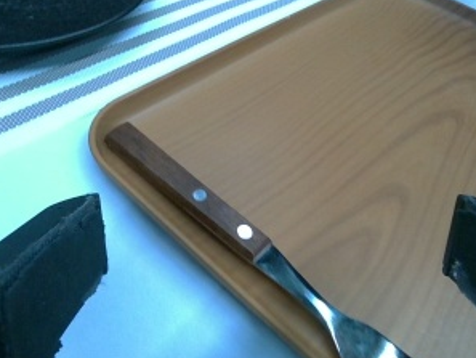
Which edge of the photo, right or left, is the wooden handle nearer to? left
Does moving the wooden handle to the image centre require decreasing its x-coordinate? no
